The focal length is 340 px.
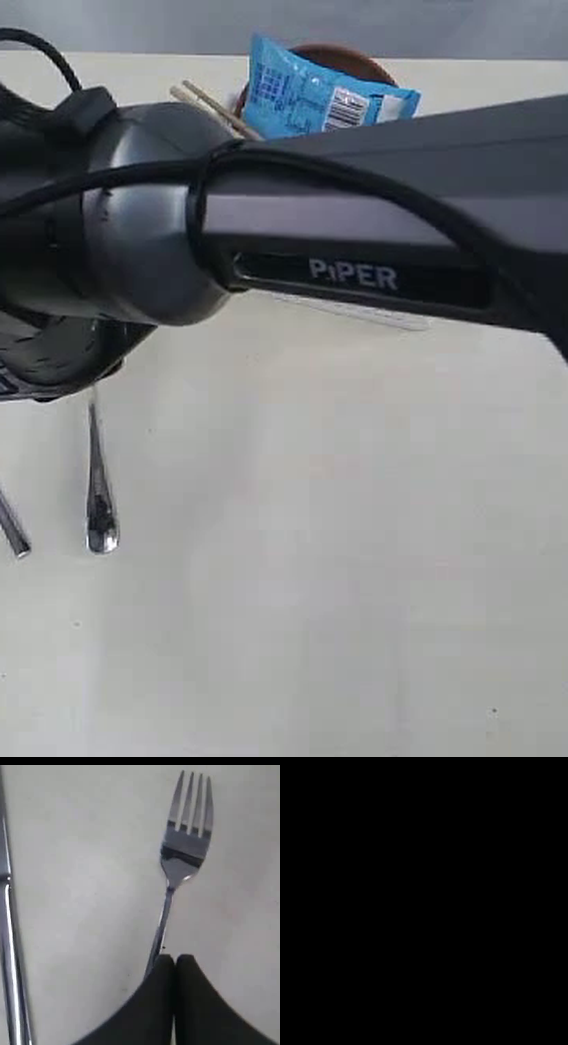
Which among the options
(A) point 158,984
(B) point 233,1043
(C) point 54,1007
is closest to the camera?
(B) point 233,1043

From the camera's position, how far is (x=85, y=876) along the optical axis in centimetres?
20.0

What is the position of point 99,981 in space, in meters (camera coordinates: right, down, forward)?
(-0.023, 0.043, 0.197)

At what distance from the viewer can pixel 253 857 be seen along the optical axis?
8.03 inches

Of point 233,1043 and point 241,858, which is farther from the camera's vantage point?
point 241,858

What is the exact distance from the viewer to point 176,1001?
0.326 feet

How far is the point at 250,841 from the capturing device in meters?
0.205

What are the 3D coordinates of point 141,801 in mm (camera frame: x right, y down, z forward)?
(1, -62, 203)

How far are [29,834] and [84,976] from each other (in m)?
0.087

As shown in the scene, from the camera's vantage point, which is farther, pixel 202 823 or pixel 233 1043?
pixel 202 823

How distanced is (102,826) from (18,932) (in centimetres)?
7.7

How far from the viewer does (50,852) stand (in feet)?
0.655

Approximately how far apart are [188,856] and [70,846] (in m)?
0.070

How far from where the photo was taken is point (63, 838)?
200 millimetres

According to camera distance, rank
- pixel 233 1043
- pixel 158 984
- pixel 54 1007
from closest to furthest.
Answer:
pixel 233 1043
pixel 158 984
pixel 54 1007

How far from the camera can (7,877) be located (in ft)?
0.649

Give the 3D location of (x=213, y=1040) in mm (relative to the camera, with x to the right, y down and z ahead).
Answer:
(15, 27, 67)

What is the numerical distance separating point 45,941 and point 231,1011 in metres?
0.138

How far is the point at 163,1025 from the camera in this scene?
7.7 cm

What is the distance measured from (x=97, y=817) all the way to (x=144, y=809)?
28mm

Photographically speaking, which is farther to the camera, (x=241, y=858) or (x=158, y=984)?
(x=241, y=858)

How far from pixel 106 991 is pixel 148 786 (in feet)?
0.404

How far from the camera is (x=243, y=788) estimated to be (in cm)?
20.6
